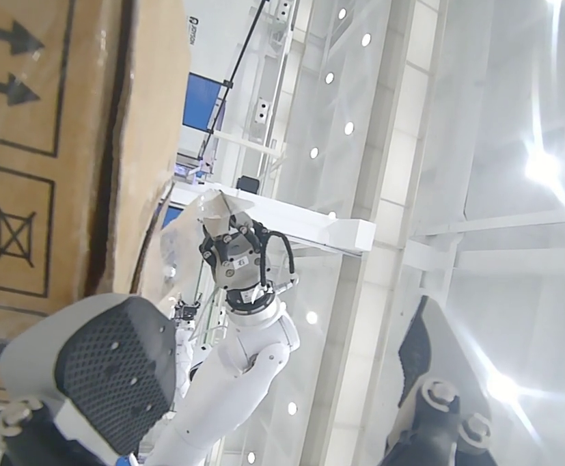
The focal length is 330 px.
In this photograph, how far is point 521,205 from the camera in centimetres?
409.9

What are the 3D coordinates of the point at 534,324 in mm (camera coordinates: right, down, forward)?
(2846, 1031, 3680)

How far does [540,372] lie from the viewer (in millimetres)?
3502

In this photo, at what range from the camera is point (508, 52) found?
4.53 m

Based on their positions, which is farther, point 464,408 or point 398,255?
point 398,255

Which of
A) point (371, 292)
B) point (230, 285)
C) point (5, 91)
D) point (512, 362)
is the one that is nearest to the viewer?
point (5, 91)

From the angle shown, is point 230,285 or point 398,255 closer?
point 230,285

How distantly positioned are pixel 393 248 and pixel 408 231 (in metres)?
0.36

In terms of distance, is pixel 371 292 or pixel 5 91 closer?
pixel 5 91

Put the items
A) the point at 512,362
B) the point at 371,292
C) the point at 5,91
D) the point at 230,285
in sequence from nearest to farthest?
the point at 5,91 < the point at 230,285 < the point at 512,362 < the point at 371,292

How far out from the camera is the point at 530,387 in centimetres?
354.4

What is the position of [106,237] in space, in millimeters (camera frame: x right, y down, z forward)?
(-53, 1, 95)

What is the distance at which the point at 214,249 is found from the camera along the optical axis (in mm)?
386

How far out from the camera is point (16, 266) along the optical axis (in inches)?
3.26

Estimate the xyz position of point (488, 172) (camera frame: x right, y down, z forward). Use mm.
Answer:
(2679, -779, 4554)

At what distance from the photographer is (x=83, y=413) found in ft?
0.25

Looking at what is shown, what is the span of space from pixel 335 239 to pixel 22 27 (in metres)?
5.74

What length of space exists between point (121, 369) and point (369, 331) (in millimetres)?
5811

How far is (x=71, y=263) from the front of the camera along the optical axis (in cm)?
8.8

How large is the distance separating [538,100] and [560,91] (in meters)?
0.24

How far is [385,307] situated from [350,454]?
2.70 m

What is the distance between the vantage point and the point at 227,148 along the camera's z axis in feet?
21.45

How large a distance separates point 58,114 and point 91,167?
1.4cm
